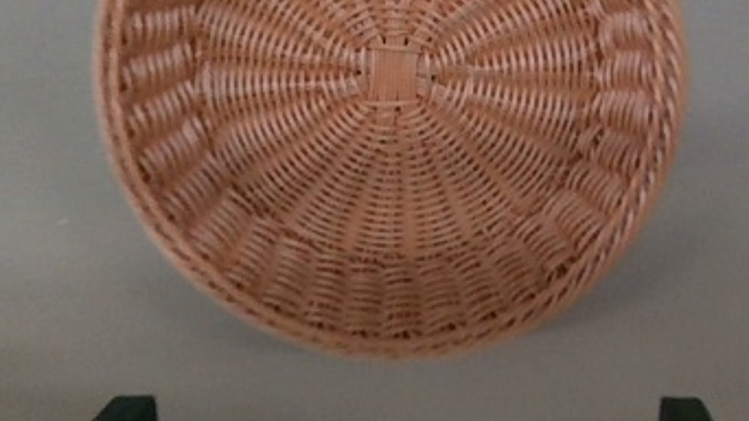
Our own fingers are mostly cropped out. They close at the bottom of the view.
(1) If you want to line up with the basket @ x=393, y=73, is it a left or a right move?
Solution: left
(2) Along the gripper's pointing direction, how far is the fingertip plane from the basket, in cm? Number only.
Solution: 31.0
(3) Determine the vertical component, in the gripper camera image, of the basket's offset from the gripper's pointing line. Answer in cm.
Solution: up: 3.7
